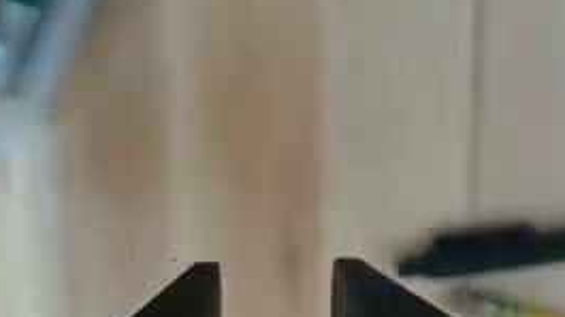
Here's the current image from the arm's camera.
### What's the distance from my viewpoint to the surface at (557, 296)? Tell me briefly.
Maybe 21.9 centimeters.

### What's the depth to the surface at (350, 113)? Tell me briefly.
I'd say 20.4 centimeters.

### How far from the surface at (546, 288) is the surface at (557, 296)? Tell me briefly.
About 0.5 centimeters, straight-line.

